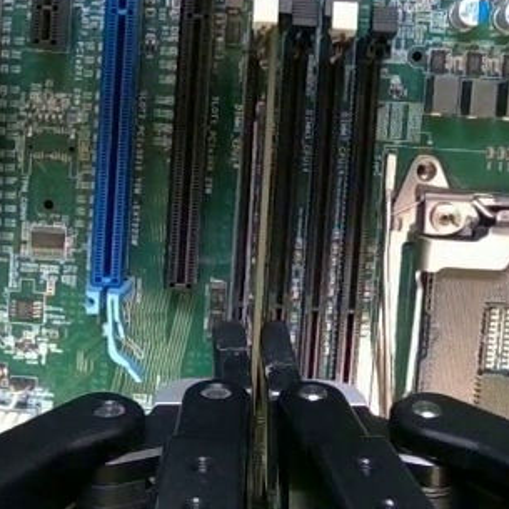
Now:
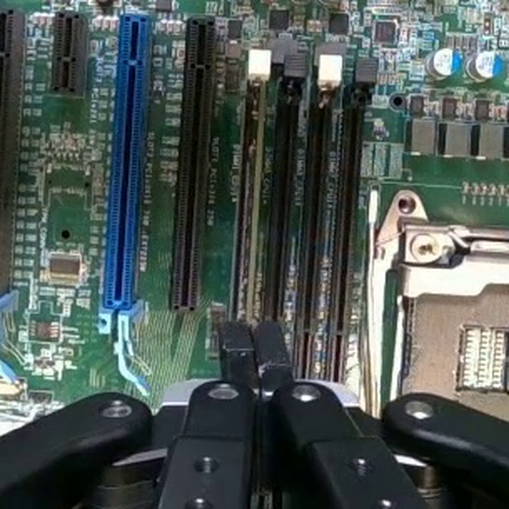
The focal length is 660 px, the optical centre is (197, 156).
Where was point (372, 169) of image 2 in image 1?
[389, 131]
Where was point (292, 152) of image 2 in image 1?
[300, 113]
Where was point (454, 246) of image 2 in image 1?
[478, 216]
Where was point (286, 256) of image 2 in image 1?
[292, 227]
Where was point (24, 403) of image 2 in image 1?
[4, 389]
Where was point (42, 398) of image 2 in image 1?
[24, 384]
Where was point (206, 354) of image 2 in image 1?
[204, 336]
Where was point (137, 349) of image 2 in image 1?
[129, 330]
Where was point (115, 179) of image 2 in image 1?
[104, 143]
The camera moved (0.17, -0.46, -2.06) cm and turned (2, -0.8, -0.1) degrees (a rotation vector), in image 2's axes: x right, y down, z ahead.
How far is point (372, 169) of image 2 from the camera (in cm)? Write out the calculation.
Match in image 1: (389, 131)
Lens distortion: small
With the camera's turn undone = (389, 131) rotated by (-2, 0.8, 0.1) degrees = (399, 154)
Shift in x = 399 - 372 = 27 px
Pixels from centre = 399 - 197 = 202 px
Depth = (focal length * move right - pixels from centre * move ahead) / shift = (660 * 0.17 - 202 * (-2.06)) / 27 = (112.2 - (-416.12)) / 27 = 528.32 / 27 = 19.6 cm
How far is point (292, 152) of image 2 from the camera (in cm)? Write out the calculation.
Match in image 1: (300, 113)
Lens distortion: small
With the camera's turn undone = (300, 113) rotated by (-2, 0.8, 0.1) degrees = (309, 136)
Shift in x = 309 - 292 = 17 px
Pixels from centre = 309 - 197 = 112 px
Depth = (focal length * move right - pixels from centre * move ahead) / shift = (660 * 0.17 - 112 * (-2.06)) / 17 = (112.2 - (-230.72)) / 17 = 342.92 / 17 = 20.2 cm
